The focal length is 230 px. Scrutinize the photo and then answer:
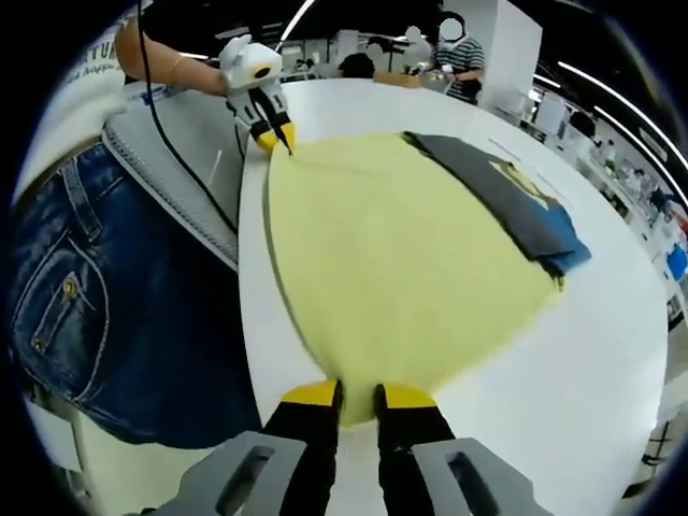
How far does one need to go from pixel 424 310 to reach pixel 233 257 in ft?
0.55

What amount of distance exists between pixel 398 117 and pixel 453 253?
44.2 centimetres

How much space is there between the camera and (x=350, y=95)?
0.64 meters

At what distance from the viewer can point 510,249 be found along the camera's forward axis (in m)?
0.18

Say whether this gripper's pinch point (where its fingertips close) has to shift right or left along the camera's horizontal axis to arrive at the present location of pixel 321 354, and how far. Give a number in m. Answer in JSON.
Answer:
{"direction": "left", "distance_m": 0.031}

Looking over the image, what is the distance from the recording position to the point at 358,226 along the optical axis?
0.629 ft

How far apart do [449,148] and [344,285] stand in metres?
0.30

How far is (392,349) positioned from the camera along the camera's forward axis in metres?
0.13

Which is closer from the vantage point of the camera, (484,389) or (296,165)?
(484,389)

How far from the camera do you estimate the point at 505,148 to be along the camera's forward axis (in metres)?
0.41

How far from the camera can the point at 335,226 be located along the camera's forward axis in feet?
0.63

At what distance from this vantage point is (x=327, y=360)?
126 millimetres

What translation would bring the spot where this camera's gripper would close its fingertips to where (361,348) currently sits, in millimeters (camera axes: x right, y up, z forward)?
(-8, 13, 1)

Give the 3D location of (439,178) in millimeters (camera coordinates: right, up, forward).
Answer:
(102, 120, 248)

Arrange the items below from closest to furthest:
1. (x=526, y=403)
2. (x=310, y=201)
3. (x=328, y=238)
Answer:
(x=526, y=403) → (x=328, y=238) → (x=310, y=201)

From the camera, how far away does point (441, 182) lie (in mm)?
244

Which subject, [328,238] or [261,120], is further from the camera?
[261,120]

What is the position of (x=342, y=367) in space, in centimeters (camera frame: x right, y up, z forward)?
(-0.8, -5.1, 12.1)

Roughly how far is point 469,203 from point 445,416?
21.1 centimetres

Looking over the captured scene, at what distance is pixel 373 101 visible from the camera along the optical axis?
564 millimetres

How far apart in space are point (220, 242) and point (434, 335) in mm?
186

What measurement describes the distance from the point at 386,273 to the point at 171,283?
0.16 metres

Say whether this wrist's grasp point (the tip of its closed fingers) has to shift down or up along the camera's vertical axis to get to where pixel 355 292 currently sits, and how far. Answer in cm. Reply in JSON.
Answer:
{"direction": "up", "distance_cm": 4.4}

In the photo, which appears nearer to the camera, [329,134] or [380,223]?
[380,223]

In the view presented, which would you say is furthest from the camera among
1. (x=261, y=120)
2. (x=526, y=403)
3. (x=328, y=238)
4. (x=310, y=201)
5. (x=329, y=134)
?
(x=329, y=134)

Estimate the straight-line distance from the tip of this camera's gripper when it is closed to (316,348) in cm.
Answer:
3.7

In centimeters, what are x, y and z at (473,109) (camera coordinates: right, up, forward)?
(57.3, 81.9, 77.7)
